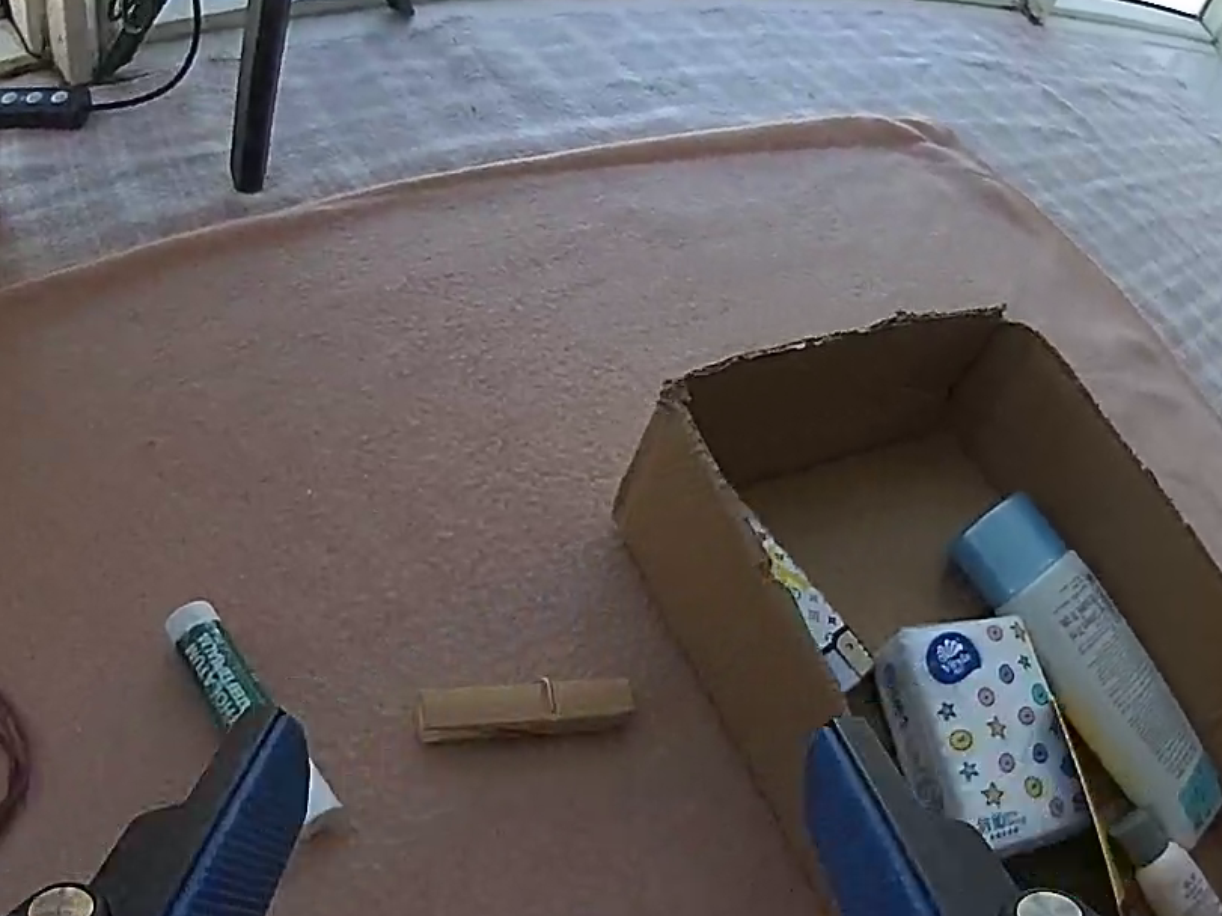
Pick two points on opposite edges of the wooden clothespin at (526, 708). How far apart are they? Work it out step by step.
True size ≈ 6.1 cm
Opposite edges: (414, 716), (633, 701)
Size in the image = √((633 - 414)² + (716 - 701)²) = 220 px
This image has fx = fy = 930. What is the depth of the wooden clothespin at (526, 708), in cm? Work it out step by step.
Distance from the camera = focal length · true size / size in the image = 930 · 6.1 / 220 = 25.8 cm
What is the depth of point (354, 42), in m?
0.47
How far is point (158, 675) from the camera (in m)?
0.24
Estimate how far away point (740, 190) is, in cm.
43.9
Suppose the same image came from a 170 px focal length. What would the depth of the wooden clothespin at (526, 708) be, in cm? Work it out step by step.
Distance from the camera = focal length · true size / size in the image = 170 · 6.1 / 220 = 4.7 cm
